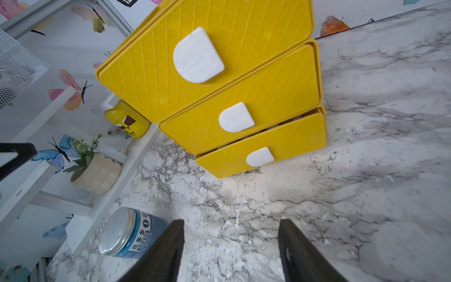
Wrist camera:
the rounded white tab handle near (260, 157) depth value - 9 in
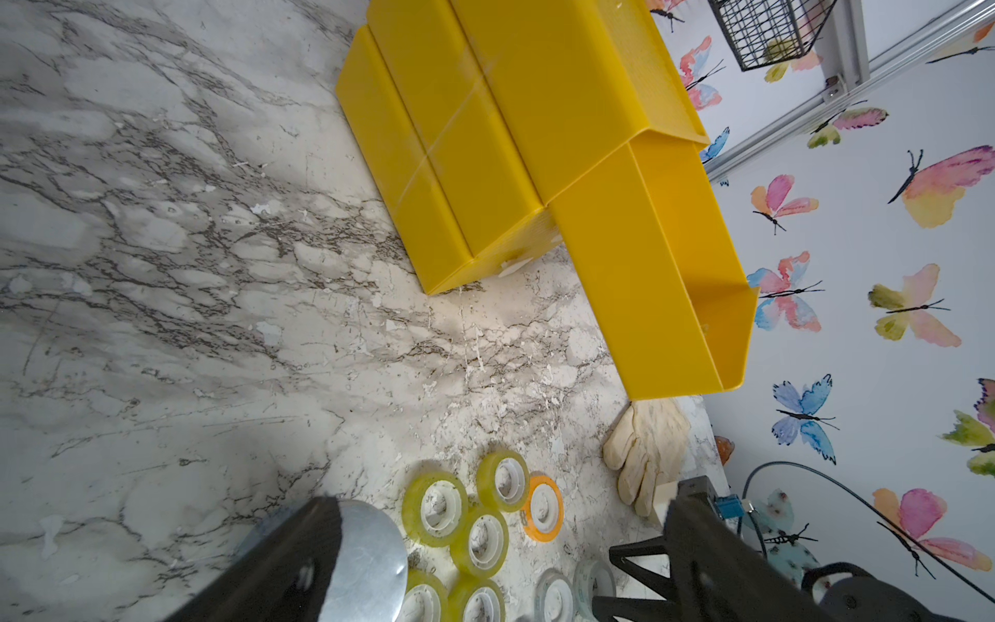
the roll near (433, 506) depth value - 10 in
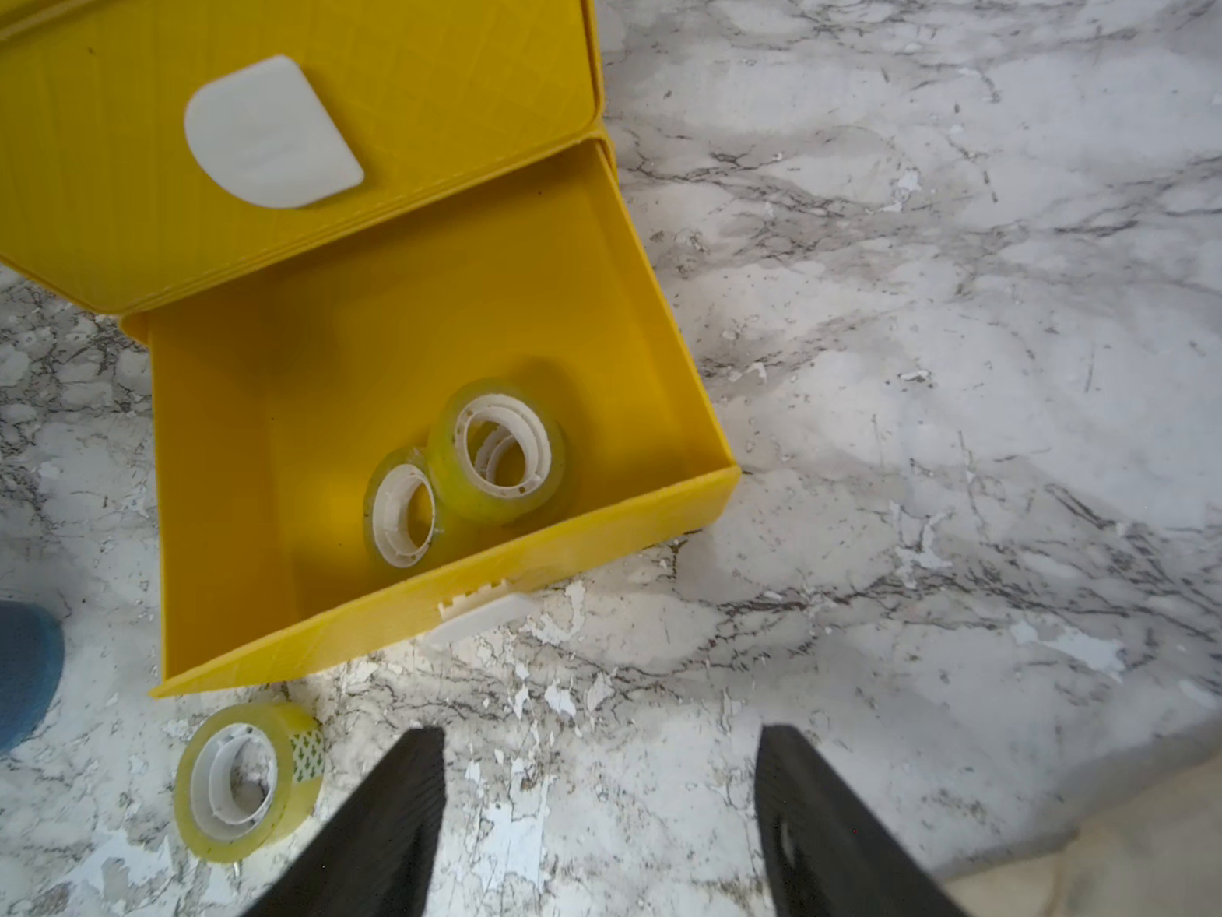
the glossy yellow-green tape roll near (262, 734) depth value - 8 in
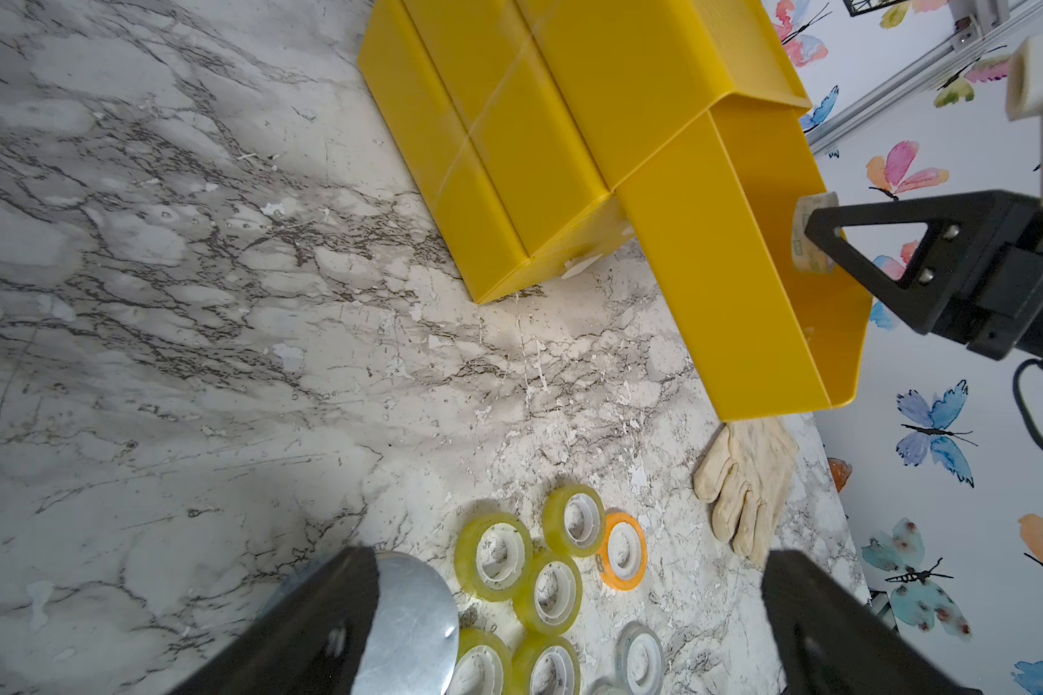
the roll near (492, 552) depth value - 10 in
